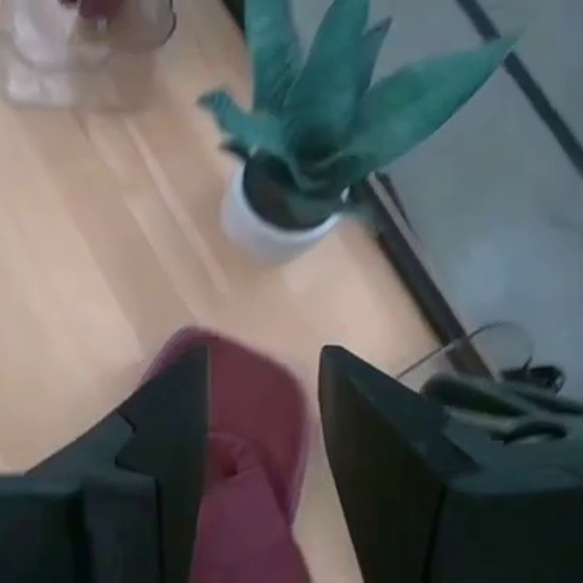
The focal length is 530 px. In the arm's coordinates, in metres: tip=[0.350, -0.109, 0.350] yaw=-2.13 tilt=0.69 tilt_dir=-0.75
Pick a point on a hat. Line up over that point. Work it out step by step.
Hat: pixel (243, 429)
Going straight down, the gripper lands at: (165, 442)
Error right in the image ~ 0.065 m
Error up in the image ~ 0.010 m
Image right, in the arm's axes = (cos(yaw), sin(yaw)) = (cos(-2.13), sin(-2.13)) = (-0.531, -0.848)
Image up, in the arm's axes = (-sin(yaw), cos(yaw)) = (0.848, -0.531)
Move = error right * image right + error up * image up = 0.065 * (-0.531, -0.848) + 0.010 * (0.848, -0.531) = (-0.026, -0.060) m
Goal = tip + move = (0.350, -0.109) + (-0.026, -0.060) = (0.324, -0.169) m
Distance to move = sqrt((-0.026)**2 + (-0.060)**2) = 0.065 m
Already lined up (within 0.02 m)? 0.065 >= 0.02, so no
